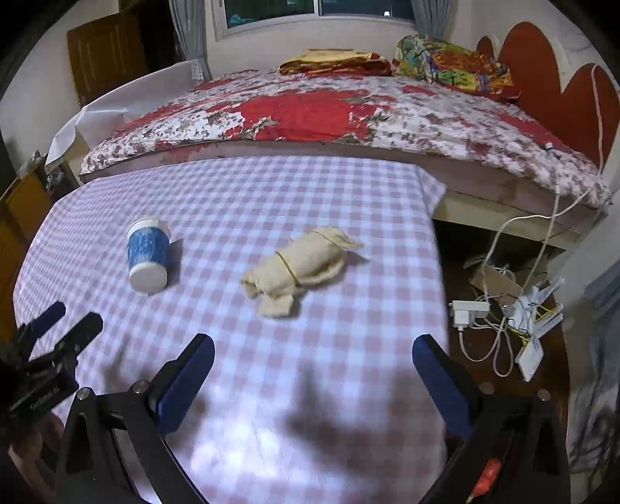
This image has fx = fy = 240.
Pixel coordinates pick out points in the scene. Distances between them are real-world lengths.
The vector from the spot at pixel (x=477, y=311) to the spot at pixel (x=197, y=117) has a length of 0.971m.
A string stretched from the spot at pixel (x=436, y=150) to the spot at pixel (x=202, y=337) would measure 0.487m.
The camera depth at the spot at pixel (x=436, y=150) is 0.383m.
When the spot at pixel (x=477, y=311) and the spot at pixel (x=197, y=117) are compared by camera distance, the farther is the spot at pixel (x=477, y=311).
